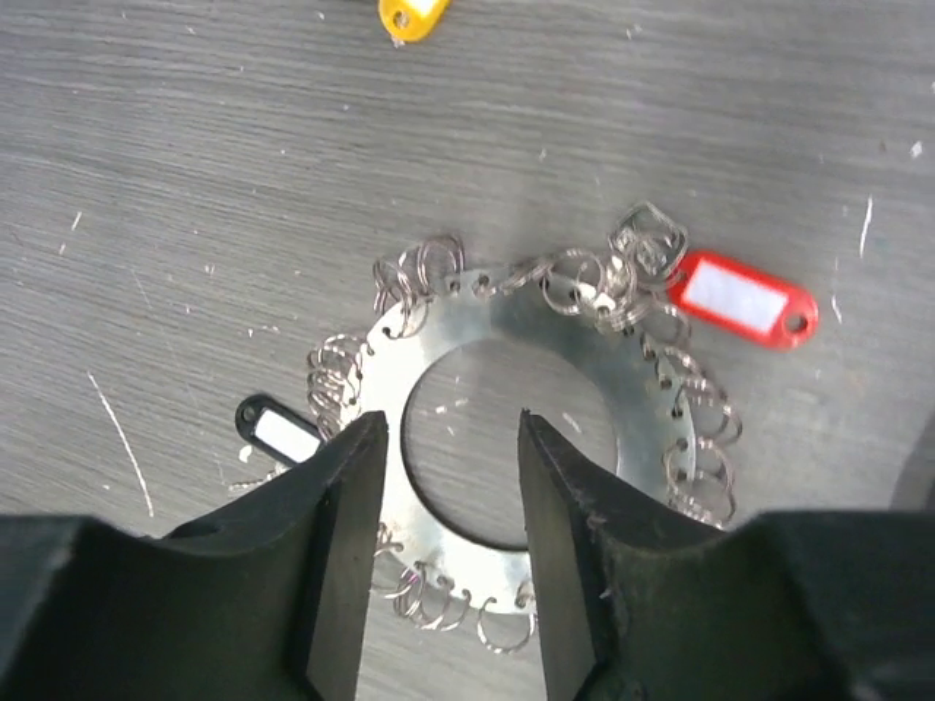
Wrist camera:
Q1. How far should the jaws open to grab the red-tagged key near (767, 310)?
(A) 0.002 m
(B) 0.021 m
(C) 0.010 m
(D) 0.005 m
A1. (B) 0.021 m

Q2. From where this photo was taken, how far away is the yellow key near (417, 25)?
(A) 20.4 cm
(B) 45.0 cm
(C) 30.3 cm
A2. (A) 20.4 cm

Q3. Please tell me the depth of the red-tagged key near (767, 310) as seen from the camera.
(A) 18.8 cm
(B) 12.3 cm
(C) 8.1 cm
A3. (A) 18.8 cm

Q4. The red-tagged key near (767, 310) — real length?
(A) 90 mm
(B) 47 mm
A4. (B) 47 mm

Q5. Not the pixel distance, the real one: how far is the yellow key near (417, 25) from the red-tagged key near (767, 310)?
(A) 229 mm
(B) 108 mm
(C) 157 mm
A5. (C) 157 mm

